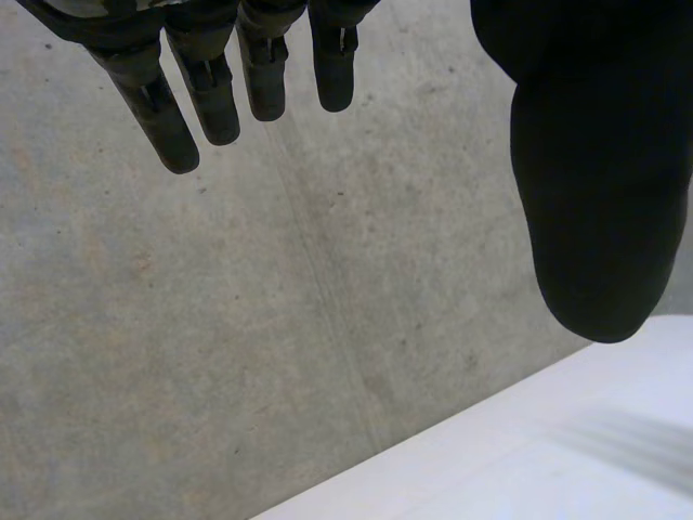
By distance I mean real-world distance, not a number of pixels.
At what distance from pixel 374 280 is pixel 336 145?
23.6 centimetres

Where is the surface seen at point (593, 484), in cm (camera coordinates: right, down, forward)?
(26.1, 23.4, 44.6)

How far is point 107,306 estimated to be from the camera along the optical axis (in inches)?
23.42

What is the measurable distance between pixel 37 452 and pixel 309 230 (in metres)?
0.48

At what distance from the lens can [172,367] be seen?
0.61 meters

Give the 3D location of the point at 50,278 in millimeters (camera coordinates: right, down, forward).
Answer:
(-407, 21, 576)

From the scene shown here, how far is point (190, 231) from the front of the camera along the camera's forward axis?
2.087 ft

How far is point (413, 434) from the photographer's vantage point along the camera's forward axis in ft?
2.35

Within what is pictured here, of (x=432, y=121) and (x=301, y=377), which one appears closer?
(x=301, y=377)

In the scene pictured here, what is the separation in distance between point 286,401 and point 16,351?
37.1 centimetres

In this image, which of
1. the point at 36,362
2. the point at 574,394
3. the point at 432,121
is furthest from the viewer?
the point at 432,121

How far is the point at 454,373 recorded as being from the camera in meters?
0.75

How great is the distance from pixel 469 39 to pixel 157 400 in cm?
83.7

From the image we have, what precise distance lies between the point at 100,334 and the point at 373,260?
16.65 inches

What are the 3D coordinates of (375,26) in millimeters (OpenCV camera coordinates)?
(50, -427, 759)

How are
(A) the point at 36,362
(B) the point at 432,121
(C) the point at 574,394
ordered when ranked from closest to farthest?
(A) the point at 36,362
(C) the point at 574,394
(B) the point at 432,121

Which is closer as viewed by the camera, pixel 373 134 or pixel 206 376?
pixel 206 376

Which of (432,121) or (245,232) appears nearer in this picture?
(245,232)

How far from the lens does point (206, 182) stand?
2.130 ft

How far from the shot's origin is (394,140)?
0.75 metres

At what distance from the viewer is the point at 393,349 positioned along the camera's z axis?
0.72 meters

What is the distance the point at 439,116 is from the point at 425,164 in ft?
0.32

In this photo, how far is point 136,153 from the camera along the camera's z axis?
0.62 meters
